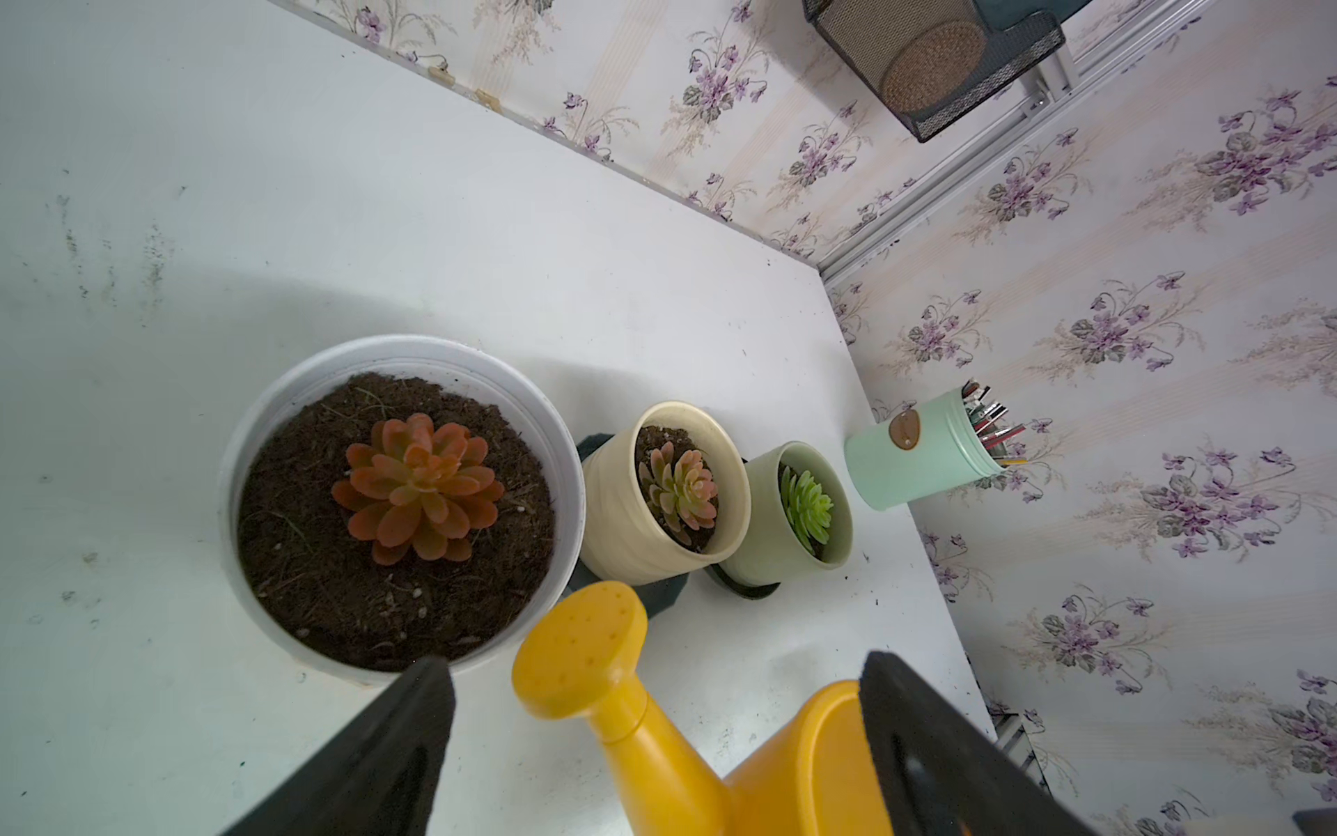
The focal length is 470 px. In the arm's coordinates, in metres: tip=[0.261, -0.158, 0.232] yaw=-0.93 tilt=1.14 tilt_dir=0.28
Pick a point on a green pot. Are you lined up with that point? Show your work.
Green pot: at (773, 559)
Going straight down, the gripper lands at: (555, 688)
Error right in the image ≈ 0.231 m
Error up in the image ≈ 0.094 m
Image right, in the arm's axes = (cos(yaw), sin(yaw)) = (cos(-0.93), sin(-0.93)) = (0.598, -0.802)
Image up, in the arm's axes = (-sin(yaw), cos(yaw)) = (0.802, 0.598)
Move = error right * image right + error up * image up = 0.231 * (0.598, -0.802) + 0.094 * (0.802, 0.598) = (0.214, -0.129) m
Target = tip + move = (0.261, -0.158) + (0.214, -0.129) = (0.475, -0.287) m
Length of the move = sqrt(0.214^2 + (-0.129)^2) = 0.250 m
Lined up (within 0.02 m)? 0.250 >= 0.02, so no
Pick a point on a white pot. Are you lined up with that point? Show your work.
White pot: at (475, 375)
Going straight down, the gripper lands at: (555, 688)
Error right in the image ≈ -0.024 m
Error up in the image ≈ 0.129 m
Image right, in the arm's axes = (cos(yaw), sin(yaw)) = (cos(-0.93), sin(-0.93)) = (0.598, -0.802)
Image up, in the arm's axes = (-sin(yaw), cos(yaw)) = (0.802, 0.598)
Move = error right * image right + error up * image up = -0.024 * (0.598, -0.802) + 0.129 * (0.802, 0.598) = (0.089, 0.096) m
Target = tip + move = (0.261, -0.158) + (0.089, 0.096) = (0.350, -0.062) m
Length of the move = sqrt(0.089^2 + 0.096^2) = 0.131 m
Lined up (within 0.02 m)? 0.131 >= 0.02, so no
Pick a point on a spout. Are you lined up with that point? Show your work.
Spout: at (573, 674)
Going straight down, the gripper lands at: (555, 688)
Error right in the image ≈ 0.004 m
Error up in the image ≈ 0.003 m
Image right, in the arm's axes = (cos(yaw), sin(yaw)) = (cos(-0.93), sin(-0.93)) = (0.598, -0.802)
Image up, in the arm's axes = (-sin(yaw), cos(yaw)) = (0.802, 0.598)
Move = error right * image right + error up * image up = 0.004 * (0.598, -0.802) + 0.003 * (0.802, 0.598) = (0.005, -0.001) m
Target = tip + move = (0.261, -0.158) + (0.005, -0.001) = (0.266, -0.159) m
Length of the move = sqrt(0.005^2 + (-0.001)^2) = 0.005 m
Lined up (within 0.02 m)? 0.005 < 0.02, so yes
